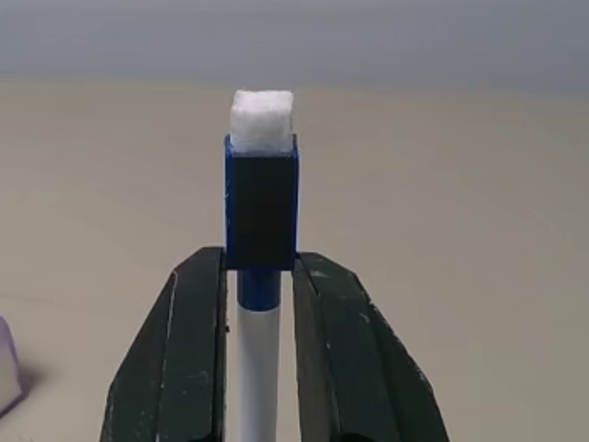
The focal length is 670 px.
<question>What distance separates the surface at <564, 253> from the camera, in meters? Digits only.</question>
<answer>0.572</answer>
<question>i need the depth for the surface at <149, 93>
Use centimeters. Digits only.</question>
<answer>99.5</answer>
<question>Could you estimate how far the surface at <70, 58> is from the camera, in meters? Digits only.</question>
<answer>1.449</answer>
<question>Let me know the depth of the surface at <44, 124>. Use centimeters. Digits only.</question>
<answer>87.3</answer>
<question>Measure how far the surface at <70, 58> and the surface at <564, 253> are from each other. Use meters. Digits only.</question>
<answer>1.200</answer>
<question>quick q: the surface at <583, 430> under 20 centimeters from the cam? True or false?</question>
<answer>False</answer>
